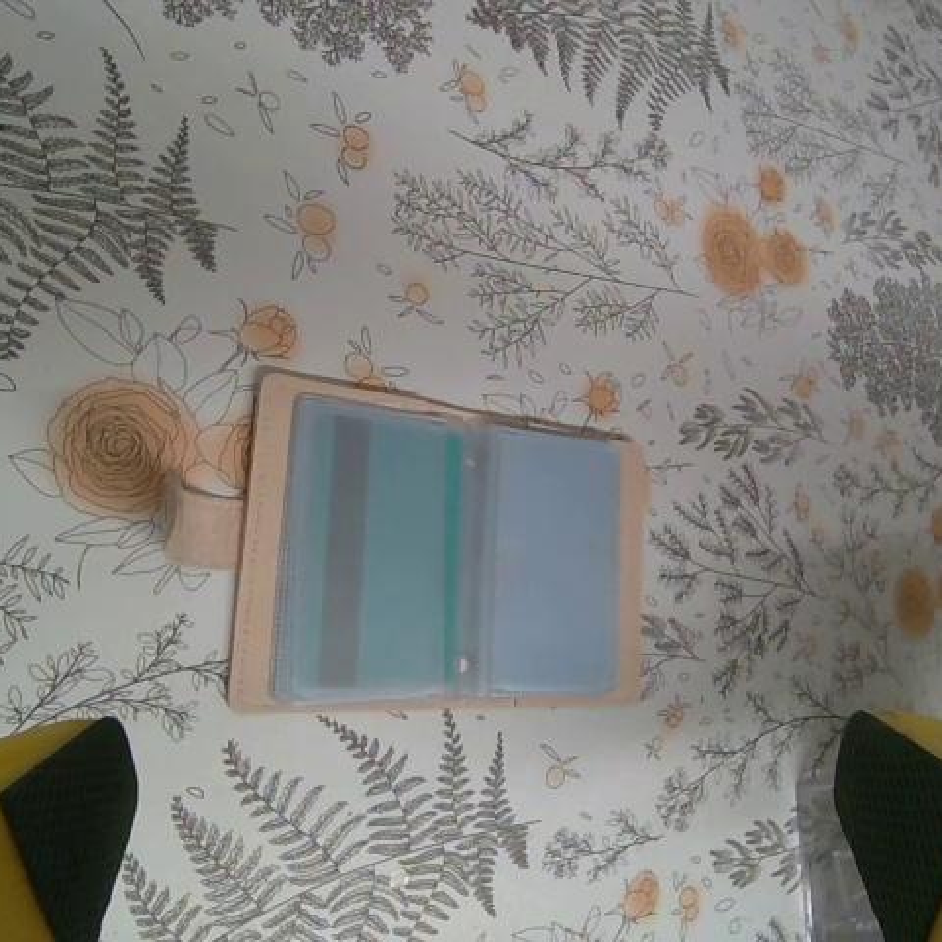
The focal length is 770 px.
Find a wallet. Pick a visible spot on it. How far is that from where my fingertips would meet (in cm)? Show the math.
Where the fingertips would meet: pixel (484, 752), depth ≈ 9.4 cm
Wallet: pixel (444, 554), depth ≈ 26.2 cm
Forward = object depth - fingertip depth = 26.2 - 9.4 = 16.8 cm
Right of the fingertips ≈ -1.0 cm
Down from the fingertips ≈ -0.6 cm
Straight-line distance = √(forward² + right² + down²) = √(16.8² + (-1.0)² + (-0.6)²) = 16.8 cm
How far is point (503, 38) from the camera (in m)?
0.311
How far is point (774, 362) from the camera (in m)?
0.380
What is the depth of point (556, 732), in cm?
28.5
